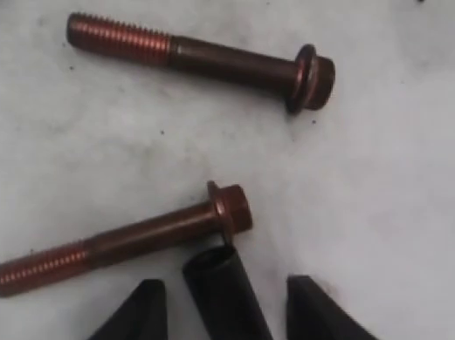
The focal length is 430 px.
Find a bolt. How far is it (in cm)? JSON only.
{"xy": [305, 80], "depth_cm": 12.3}
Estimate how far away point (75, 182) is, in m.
0.132
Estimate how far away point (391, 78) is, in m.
0.150
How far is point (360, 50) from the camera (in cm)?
14.6
